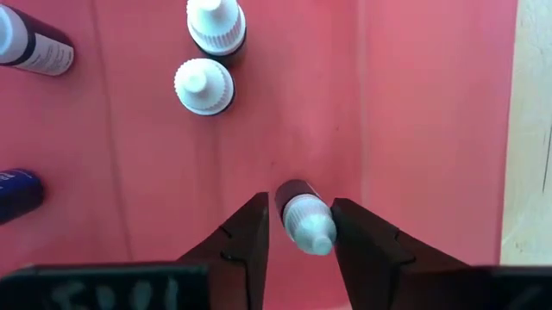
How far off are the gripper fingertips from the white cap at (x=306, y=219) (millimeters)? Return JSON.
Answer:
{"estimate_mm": 18}
